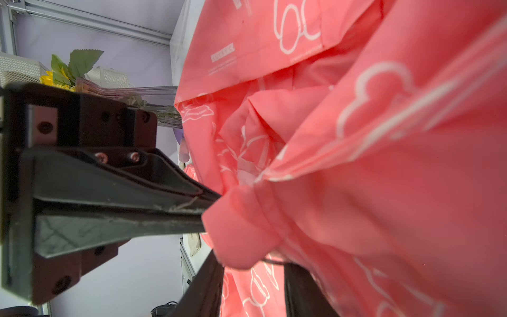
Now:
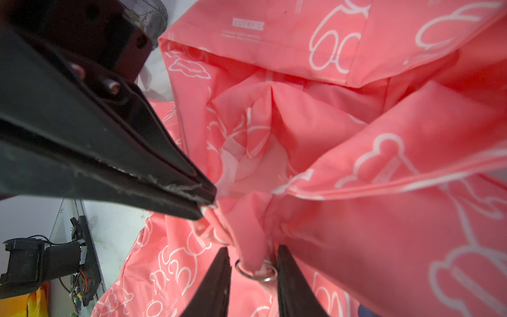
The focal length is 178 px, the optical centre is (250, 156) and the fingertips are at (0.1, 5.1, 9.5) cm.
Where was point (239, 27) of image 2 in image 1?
[217, 60]
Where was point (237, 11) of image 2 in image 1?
[210, 49]
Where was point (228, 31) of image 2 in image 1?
[212, 69]
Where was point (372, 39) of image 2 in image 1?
out of view
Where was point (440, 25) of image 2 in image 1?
out of view
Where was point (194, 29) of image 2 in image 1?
[190, 83]
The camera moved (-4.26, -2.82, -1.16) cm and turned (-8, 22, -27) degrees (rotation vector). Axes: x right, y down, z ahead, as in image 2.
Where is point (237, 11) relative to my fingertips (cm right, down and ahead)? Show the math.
In image 1: (210, 49)
Lens distortion: small, but non-square pixels can throw off triangulation
Estimated depth ~ 14.7 cm
Right of the camera ~ -1.1 cm
Down from the camera ~ -11.2 cm
Offset = (right, down, depth) - fingertips = (-1.1, -11.2, 14.7) - (0.1, 5.1, 9.5) = (-1.2, -16.3, 5.2) cm
Would the fingertips close on that exact spot? no
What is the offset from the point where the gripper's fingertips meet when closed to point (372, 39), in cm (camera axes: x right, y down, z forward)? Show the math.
In image 1: out of view, so can't triangulate
Estimated depth ~ 10.9 cm
Right of the camera ~ 7.5 cm
Down from the camera ~ -6.7 cm
Offset = (right, down, depth) - fingertips = (7.5, -6.7, 10.9) - (0.1, 5.1, 9.5) = (7.4, -11.8, 1.4) cm
Would the fingertips close on that exact spot? no
